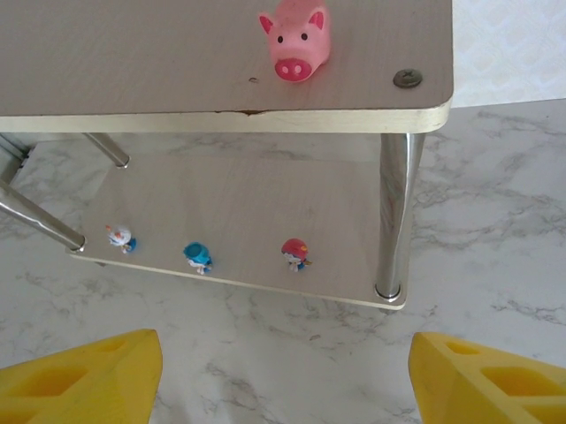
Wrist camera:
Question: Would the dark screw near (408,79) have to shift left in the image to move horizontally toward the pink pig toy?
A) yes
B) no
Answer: A

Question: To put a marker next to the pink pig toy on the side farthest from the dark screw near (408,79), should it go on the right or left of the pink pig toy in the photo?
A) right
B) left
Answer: B

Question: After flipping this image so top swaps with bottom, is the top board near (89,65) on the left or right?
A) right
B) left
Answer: B

